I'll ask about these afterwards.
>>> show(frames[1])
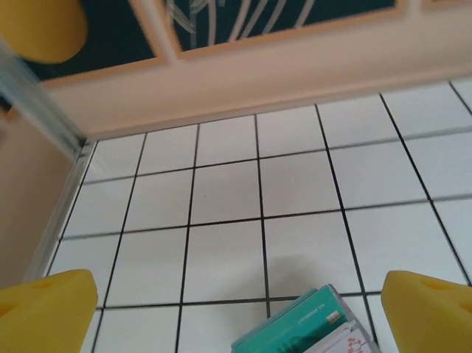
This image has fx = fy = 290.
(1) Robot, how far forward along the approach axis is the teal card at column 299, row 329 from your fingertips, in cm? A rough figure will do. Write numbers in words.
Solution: nine centimetres
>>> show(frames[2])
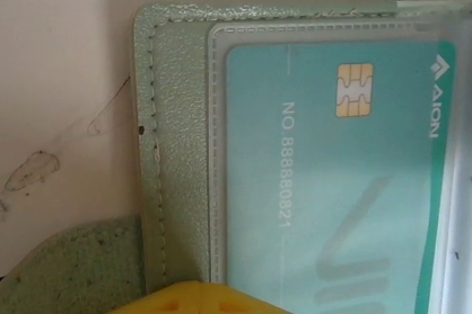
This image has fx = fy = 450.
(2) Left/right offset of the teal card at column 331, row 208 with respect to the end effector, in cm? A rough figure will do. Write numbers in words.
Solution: three centimetres right
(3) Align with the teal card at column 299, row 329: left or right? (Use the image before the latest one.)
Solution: right
